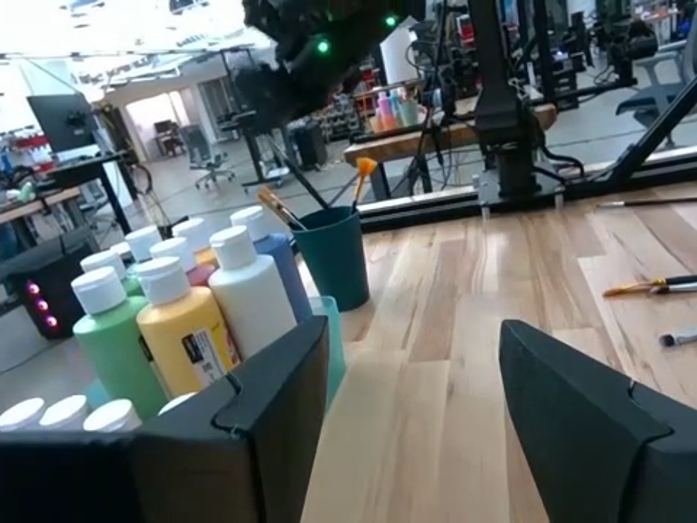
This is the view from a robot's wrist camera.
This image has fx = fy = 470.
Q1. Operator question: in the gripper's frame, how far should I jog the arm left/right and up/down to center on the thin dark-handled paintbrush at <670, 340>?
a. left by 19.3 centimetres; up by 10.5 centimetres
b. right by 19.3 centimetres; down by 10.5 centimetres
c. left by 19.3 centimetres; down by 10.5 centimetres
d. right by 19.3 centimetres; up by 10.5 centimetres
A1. b

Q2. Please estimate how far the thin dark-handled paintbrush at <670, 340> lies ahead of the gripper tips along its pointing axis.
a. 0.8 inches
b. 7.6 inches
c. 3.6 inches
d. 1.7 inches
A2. b

